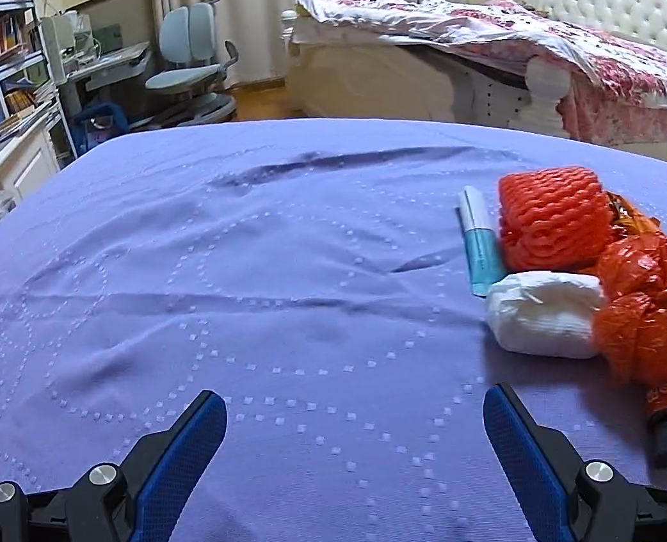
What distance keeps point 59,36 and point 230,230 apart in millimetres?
2127

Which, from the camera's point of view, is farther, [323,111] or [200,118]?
[200,118]

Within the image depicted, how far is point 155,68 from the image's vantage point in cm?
225.9

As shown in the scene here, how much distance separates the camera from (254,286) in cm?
22.3

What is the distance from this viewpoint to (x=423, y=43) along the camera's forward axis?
0.886m

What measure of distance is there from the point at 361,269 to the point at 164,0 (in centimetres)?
280.6

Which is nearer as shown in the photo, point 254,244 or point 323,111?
point 254,244

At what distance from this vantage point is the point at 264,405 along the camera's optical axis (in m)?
0.165

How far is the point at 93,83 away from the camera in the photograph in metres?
1.580

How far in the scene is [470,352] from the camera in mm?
178

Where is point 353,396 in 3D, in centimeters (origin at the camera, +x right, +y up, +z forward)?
(0.9, -5.5, 16.6)

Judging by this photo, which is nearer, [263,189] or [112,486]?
[112,486]

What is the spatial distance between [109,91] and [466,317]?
284.9cm

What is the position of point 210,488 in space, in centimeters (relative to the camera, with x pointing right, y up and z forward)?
(-5.0, -8.6, 13.5)

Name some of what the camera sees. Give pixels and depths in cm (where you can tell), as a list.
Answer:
- white wad (544, 312): 15.5 cm
- purple bed sheet (195, 322): 20.3 cm
- blue tube (480, 245): 22.8 cm
- orange foam net (550, 219)

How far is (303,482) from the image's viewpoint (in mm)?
137

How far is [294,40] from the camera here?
73.03 inches

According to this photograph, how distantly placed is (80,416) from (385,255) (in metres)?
0.195
